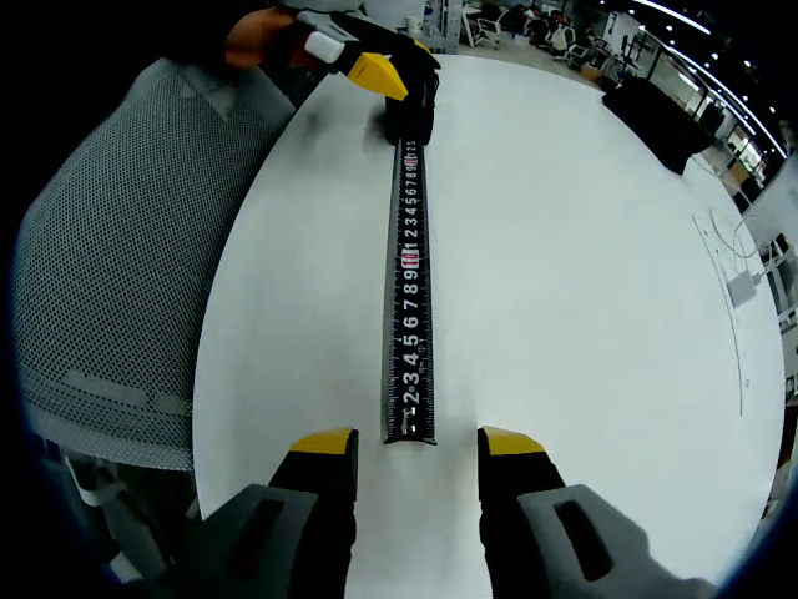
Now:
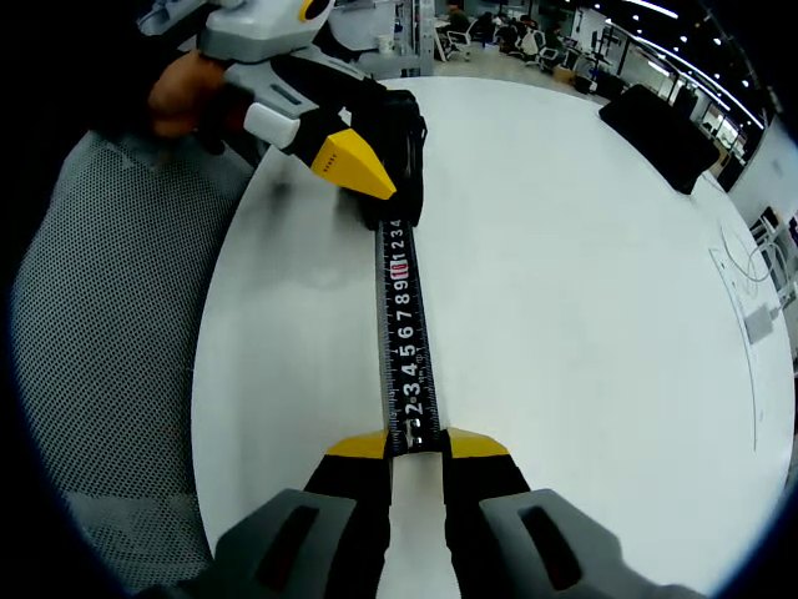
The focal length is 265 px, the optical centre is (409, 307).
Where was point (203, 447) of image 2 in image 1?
[220, 300]
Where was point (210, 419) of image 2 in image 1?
[233, 275]
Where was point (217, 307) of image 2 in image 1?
[258, 196]
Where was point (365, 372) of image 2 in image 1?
[377, 231]
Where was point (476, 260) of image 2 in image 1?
[472, 173]
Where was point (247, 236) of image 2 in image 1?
[290, 152]
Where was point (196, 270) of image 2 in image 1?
[239, 176]
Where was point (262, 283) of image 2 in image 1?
[301, 179]
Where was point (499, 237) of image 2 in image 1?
[491, 163]
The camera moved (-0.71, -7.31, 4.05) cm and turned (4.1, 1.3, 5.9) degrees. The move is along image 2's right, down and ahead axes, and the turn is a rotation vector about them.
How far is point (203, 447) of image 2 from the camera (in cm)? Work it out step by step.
Same point in image 1: (220, 300)
Lens distortion: too large to triangulate
Estimated depth ≈ 11.9 cm
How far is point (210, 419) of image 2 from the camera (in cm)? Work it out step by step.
Same point in image 1: (233, 275)
Lens distortion: too large to triangulate
Estimated depth ≈ 12.8 cm
